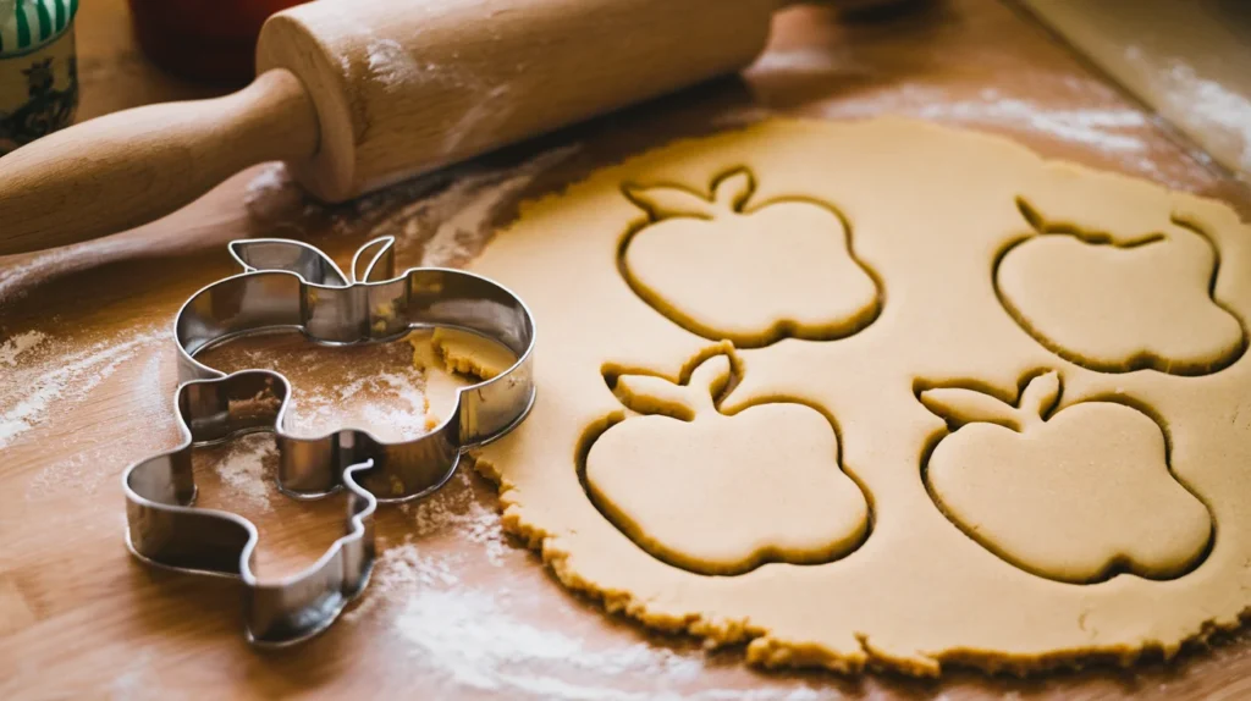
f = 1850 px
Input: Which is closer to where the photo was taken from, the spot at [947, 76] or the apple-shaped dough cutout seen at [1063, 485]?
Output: apple-shaped dough cutout seen at [1063, 485]
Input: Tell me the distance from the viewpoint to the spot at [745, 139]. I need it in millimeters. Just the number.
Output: 578
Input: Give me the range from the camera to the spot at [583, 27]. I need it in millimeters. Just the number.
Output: 544
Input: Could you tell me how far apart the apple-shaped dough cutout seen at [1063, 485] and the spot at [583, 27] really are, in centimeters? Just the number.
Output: 19.5
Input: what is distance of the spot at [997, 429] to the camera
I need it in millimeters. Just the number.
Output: 477
